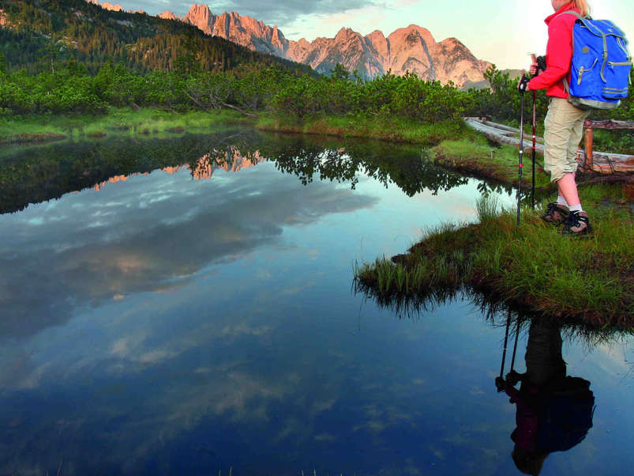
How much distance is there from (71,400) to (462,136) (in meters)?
27.4

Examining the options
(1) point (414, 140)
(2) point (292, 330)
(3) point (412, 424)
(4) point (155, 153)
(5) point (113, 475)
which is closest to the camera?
(5) point (113, 475)

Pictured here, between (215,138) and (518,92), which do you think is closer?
(518,92)

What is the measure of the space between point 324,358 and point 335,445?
4.82 ft

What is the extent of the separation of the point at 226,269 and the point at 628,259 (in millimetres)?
5953

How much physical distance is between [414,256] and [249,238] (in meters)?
3.58

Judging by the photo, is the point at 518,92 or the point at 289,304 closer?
the point at 289,304

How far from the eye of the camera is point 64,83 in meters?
40.6

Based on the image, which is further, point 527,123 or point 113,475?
point 527,123

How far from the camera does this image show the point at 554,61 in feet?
21.6

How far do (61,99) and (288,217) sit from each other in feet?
104

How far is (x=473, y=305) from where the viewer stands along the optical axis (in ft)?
23.9

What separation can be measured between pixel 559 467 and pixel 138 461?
3.25 metres

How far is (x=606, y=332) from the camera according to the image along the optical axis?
6.52m

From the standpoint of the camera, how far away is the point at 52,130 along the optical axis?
31433 millimetres

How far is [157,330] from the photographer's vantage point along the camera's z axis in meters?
6.16

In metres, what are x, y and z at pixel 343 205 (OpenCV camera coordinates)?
(0.66, -0.92, 13.46)

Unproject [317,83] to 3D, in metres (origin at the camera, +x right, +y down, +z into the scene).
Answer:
(-0.08, -13.44, 41.25)

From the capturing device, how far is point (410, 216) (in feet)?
40.7

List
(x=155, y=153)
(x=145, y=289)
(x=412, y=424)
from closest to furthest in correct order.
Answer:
(x=412, y=424), (x=145, y=289), (x=155, y=153)

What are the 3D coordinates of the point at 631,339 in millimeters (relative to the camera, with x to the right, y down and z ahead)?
(3666, 1157, 6352)

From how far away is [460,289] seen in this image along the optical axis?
25.6ft

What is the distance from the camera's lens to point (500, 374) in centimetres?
545
